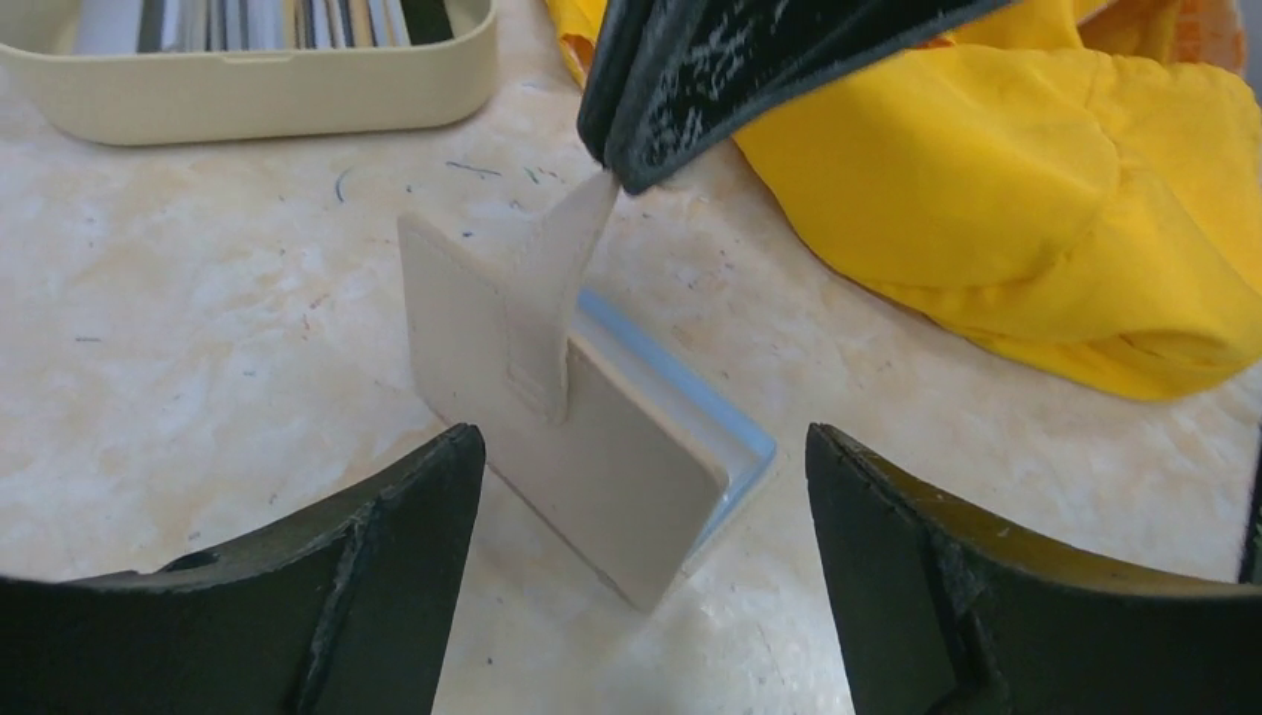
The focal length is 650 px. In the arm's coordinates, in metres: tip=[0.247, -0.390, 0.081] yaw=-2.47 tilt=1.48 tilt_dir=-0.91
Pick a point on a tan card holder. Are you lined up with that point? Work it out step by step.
Tan card holder: pixel (596, 432)
Going straight down, the gripper lands at: (641, 441)
Gap right in the image: about -0.010 m
Gap up in the image: about 0.004 m
Image right, in the arm's axes = (cos(yaw), sin(yaw)) = (cos(-2.47), sin(-2.47)) = (-0.783, -0.622)
Image up, in the arm's axes = (-sin(yaw), cos(yaw)) = (0.622, -0.783)
Move = gap right * image right + gap up * image up = -0.010 * (-0.783, -0.622) + 0.004 * (0.622, -0.783) = (0.010, 0.003) m
Goal = tip + move = (0.247, -0.390) + (0.010, 0.003) = (0.257, -0.387) m
Distance to move = sqrt(0.010^2 + 0.003^2) = 0.010 m
Lined up (within 0.02 m)? 0.010 < 0.02, so yes
